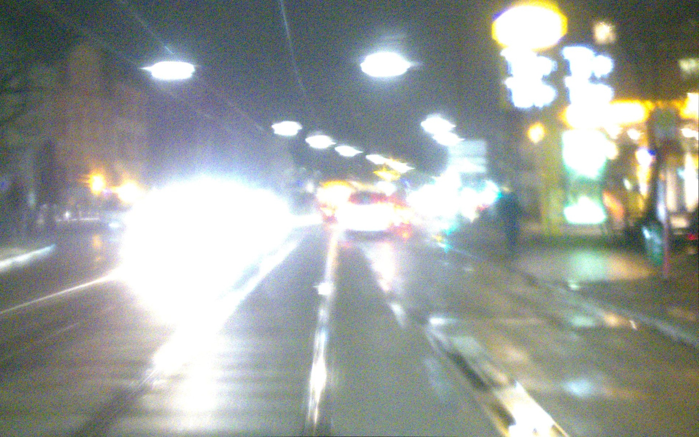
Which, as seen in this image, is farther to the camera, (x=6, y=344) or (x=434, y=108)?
(x=434, y=108)

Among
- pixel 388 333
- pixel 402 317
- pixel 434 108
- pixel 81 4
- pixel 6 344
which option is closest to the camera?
pixel 6 344

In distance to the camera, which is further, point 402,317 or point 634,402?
point 402,317

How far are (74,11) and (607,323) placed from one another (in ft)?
73.6

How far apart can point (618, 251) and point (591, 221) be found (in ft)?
9.47

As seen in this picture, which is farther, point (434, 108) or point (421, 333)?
point (434, 108)

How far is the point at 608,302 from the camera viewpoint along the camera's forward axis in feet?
59.9

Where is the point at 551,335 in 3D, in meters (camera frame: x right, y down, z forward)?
(2.39, 1.42, 14.61)

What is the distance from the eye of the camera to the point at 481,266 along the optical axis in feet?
200

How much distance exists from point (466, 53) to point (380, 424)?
53316 millimetres

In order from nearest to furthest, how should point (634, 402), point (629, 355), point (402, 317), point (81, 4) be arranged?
point (634, 402)
point (629, 355)
point (402, 317)
point (81, 4)

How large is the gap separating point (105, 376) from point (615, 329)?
6.85m

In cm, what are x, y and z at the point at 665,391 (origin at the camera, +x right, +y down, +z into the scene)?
(269, 149, 1053)

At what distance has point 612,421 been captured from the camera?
878 centimetres

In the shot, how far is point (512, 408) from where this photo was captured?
967 cm

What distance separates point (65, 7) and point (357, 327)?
21.8m

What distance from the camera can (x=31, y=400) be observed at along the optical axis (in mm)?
10024

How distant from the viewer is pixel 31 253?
37.0 meters

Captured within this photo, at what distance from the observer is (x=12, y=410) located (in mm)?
9313

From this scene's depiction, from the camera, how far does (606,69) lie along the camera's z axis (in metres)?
43.8

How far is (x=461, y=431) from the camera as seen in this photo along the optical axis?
8472mm

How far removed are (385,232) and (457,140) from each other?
12.7 meters

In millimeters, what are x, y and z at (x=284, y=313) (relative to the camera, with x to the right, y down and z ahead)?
(-884, 1401, 17673)
